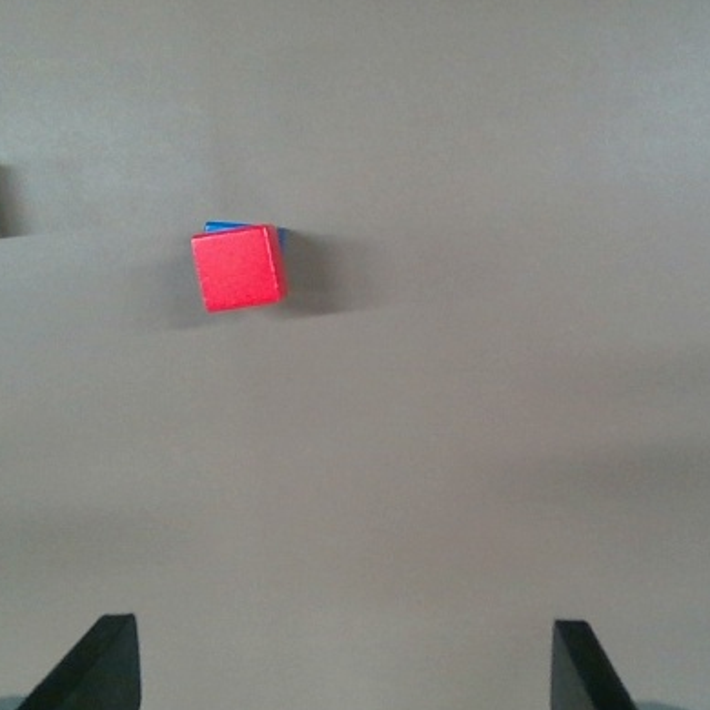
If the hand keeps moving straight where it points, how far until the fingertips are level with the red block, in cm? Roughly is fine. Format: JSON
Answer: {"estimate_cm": 30}
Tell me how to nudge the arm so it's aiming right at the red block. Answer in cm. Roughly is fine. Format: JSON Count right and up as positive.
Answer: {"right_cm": -9, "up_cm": 10}
